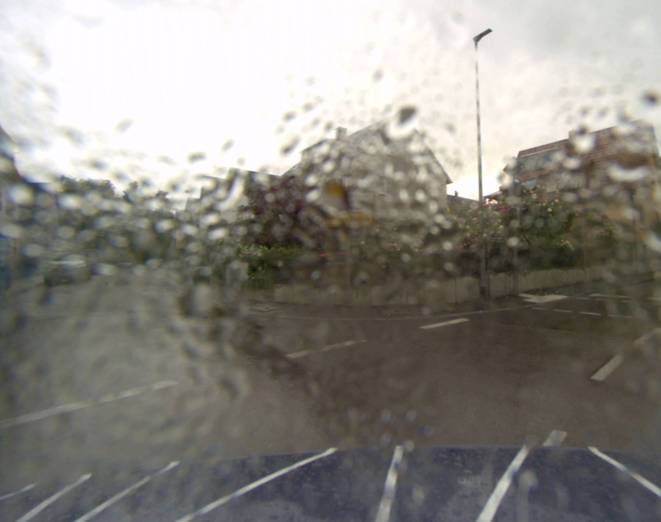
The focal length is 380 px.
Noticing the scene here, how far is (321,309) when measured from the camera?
1091cm

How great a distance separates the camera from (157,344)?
803cm

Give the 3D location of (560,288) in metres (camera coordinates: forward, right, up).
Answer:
(13.70, 9.35, -1.12)

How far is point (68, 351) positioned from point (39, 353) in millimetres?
417

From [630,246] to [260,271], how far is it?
68.9 feet

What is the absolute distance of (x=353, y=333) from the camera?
8.17 metres

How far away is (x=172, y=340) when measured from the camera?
8357 mm

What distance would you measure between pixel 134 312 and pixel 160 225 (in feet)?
174

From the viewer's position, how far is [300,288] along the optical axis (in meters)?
11.5

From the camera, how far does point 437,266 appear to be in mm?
10529

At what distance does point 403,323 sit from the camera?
10111 millimetres

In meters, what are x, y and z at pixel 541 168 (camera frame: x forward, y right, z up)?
(26.39, 16.42, 7.16)

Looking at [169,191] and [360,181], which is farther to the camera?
[169,191]

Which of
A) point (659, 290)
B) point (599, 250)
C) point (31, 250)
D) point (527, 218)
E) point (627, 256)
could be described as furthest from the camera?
point (31, 250)

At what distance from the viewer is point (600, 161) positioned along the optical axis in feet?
73.6

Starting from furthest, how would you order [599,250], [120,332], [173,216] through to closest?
[173,216] > [599,250] > [120,332]

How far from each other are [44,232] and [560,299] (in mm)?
39172

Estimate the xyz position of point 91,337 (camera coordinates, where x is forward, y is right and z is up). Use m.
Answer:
(8.89, -4.74, -1.56)

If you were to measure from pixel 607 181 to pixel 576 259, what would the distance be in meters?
10.4

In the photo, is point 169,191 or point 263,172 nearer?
point 263,172

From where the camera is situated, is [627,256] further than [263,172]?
No

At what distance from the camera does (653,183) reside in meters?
22.1

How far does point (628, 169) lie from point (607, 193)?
2190 mm
